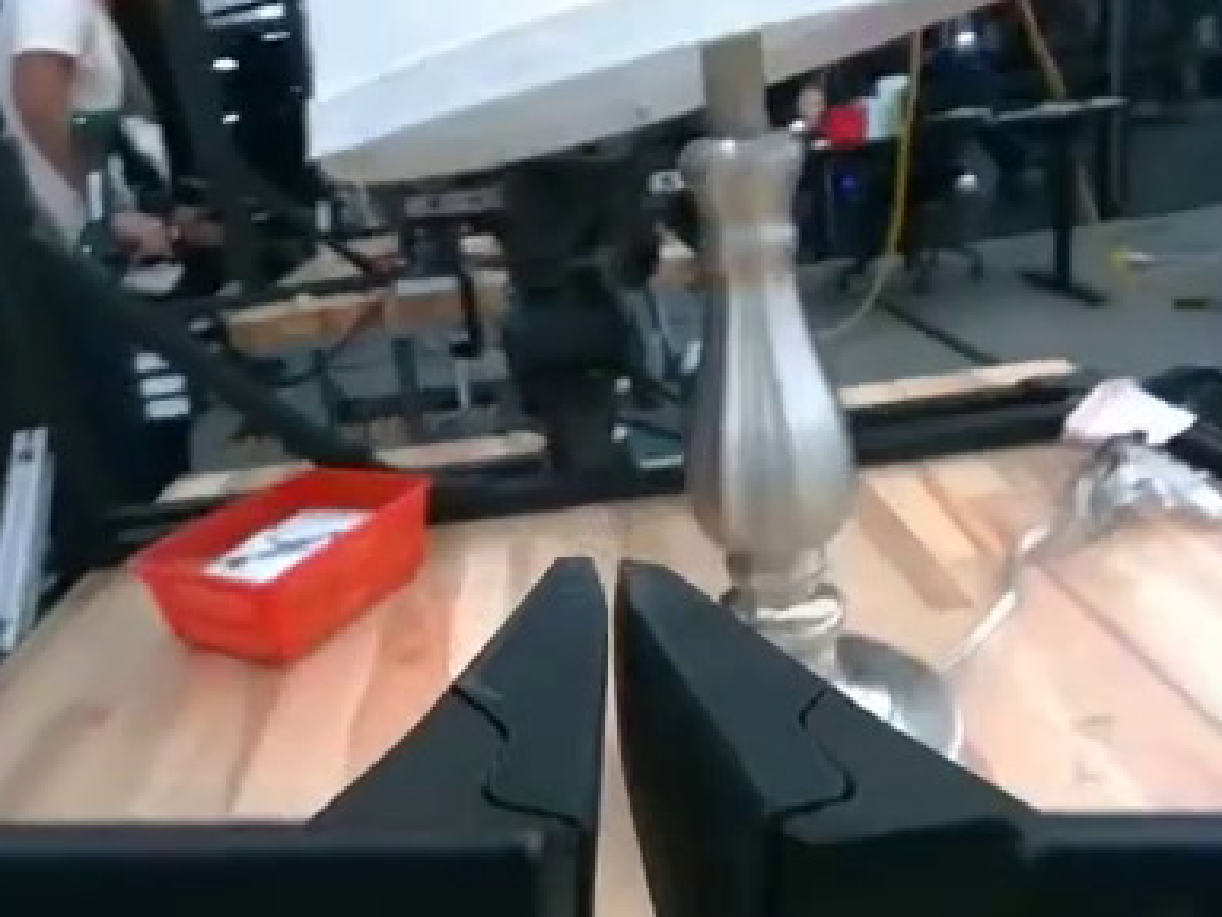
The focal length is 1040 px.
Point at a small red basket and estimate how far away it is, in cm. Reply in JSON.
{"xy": [265, 622], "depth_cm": 53.9}
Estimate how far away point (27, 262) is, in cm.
66.9
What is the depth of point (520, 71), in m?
0.226
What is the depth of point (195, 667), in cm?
57.0
